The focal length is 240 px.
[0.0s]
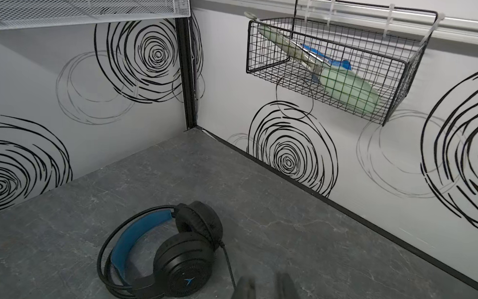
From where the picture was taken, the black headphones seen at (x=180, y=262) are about 40 centimeters away.
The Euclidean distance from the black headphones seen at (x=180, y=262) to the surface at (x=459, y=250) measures 56 centimeters.
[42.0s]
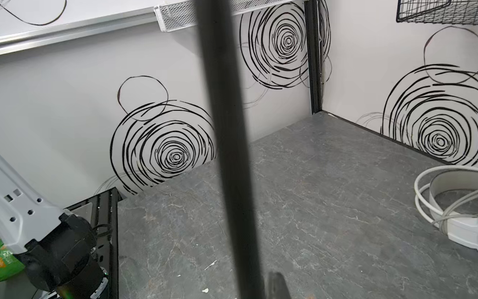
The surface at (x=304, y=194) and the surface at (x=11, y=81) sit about 68 centimeters from each other.
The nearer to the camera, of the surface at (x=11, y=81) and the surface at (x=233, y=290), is the surface at (x=233, y=290).
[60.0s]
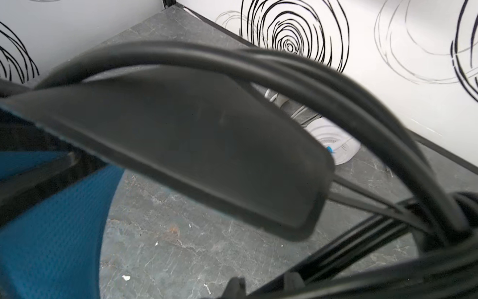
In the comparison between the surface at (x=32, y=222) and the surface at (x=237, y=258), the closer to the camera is the surface at (x=32, y=222).
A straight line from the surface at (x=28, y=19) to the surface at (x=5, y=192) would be 68 centimeters long.
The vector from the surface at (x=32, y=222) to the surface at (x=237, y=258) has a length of 31 centimeters.
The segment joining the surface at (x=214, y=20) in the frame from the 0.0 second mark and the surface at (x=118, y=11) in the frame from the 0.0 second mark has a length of 25 centimeters.
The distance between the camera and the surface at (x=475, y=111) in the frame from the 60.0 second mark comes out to 41 centimeters.
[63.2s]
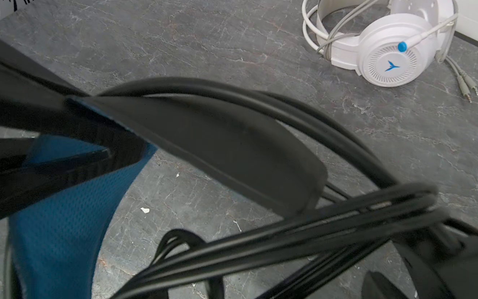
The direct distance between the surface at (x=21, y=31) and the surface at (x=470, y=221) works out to 75 centimeters.
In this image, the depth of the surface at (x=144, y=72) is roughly 41 centimeters.
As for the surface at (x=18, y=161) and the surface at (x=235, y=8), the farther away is the surface at (x=235, y=8).
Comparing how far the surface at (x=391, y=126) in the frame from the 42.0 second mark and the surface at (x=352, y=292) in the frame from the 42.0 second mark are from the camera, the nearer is the surface at (x=352, y=292) in the frame from the 42.0 second mark.
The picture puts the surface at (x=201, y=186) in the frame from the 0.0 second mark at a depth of 67 centimeters.
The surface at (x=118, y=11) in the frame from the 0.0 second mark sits 63 centimeters from the camera.
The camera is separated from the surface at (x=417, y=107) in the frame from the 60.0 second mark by 48 centimeters.
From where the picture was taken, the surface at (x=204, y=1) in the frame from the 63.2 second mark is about 47 centimeters away.
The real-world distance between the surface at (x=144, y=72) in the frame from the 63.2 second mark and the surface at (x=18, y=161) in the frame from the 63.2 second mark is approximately 32 centimeters.
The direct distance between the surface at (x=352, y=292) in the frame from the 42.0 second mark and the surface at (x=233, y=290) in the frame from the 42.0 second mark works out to 19 centimeters.
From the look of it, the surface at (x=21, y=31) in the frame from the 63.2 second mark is 48 centimeters from the camera.
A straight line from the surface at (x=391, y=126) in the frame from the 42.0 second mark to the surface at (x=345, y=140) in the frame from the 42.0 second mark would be 14 centimeters long.
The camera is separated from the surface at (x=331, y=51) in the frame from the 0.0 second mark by 49 centimeters.
